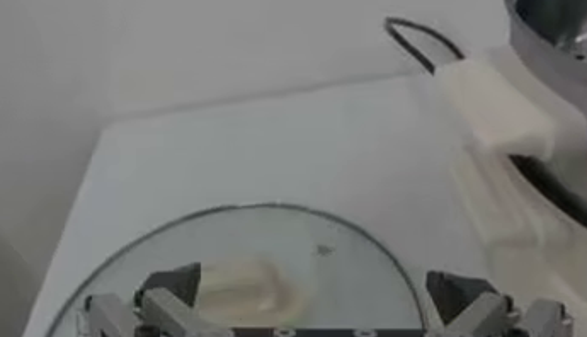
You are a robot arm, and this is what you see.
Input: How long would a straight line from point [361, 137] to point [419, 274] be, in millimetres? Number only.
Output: 194
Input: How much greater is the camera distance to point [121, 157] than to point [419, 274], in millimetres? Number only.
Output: 181
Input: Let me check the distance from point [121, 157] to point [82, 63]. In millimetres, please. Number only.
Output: 123
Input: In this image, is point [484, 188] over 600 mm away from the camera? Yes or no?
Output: no
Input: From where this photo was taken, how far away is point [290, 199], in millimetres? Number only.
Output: 514
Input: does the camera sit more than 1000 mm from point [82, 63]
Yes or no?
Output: no
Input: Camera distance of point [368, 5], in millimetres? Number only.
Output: 629
